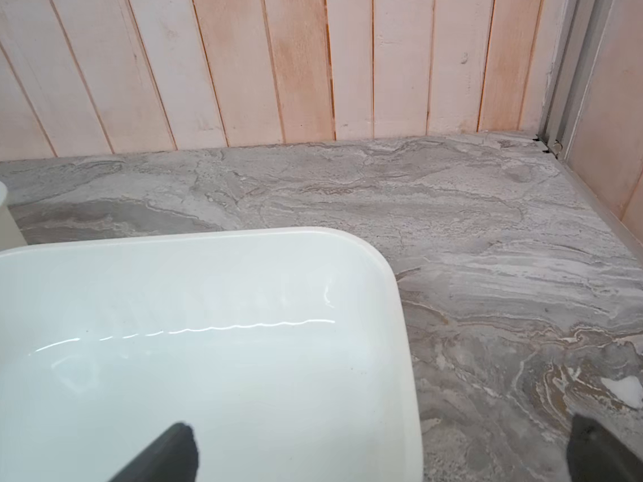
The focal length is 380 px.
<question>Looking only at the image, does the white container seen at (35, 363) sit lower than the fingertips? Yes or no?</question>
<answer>no</answer>
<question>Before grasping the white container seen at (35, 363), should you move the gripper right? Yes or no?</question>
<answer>no</answer>
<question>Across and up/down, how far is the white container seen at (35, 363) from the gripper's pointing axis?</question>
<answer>left: 19.6 centimeters, then down: 7.8 centimeters</answer>
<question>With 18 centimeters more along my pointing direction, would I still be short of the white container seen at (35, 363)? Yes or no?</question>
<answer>no</answer>
